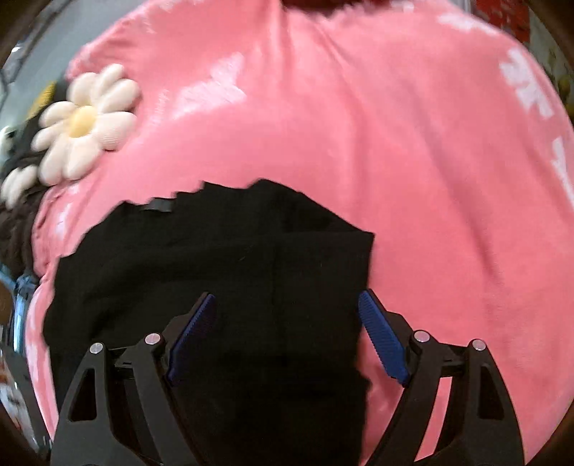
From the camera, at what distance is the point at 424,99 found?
0.681 feet

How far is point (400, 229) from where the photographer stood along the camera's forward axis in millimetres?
196

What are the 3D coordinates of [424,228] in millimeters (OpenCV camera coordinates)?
(140, -5, 193)

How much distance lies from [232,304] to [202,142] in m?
0.290

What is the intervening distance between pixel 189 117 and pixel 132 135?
27.1 cm

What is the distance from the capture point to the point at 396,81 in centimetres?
24.2

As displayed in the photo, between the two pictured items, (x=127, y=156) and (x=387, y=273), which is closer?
(x=387, y=273)

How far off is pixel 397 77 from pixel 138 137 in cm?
62.6

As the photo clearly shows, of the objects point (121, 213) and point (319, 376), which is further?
point (121, 213)

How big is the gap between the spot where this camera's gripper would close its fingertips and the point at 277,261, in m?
0.033

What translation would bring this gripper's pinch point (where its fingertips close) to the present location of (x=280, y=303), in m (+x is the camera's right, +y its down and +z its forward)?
(-0.005, 0.011, 0.015)

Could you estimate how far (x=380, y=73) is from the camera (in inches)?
10.44

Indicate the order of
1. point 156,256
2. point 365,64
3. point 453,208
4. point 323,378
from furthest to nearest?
point 365,64, point 453,208, point 156,256, point 323,378

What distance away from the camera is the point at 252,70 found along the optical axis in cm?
46.0

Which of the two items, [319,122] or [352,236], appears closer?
[352,236]

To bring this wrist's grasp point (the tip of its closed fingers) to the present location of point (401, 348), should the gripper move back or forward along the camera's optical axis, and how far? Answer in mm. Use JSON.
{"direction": "back", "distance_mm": 64}

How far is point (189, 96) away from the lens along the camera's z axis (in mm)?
498

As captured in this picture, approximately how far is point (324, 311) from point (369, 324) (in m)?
0.045

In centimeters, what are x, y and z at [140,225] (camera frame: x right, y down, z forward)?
(-16.3, -0.8, 20.9)

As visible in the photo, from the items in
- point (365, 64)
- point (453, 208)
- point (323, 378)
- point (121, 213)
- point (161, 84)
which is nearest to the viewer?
point (323, 378)

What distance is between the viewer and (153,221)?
0.208 meters

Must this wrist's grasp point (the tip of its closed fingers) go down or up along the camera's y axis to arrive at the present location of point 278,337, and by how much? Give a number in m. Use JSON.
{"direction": "down", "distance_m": 0.031}

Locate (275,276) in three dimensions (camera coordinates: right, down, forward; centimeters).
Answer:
(-0.8, 3.1, 15.3)

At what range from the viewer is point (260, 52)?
46.0 cm

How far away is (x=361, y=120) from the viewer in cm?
29.1

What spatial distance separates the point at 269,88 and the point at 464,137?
39.5 cm

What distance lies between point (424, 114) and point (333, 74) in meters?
0.224
